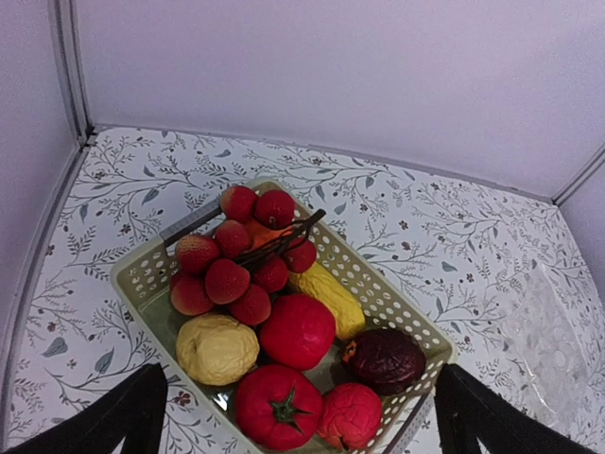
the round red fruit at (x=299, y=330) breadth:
63 millimetres
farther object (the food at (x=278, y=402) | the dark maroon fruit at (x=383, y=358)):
the dark maroon fruit
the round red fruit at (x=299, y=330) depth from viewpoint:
280 millimetres
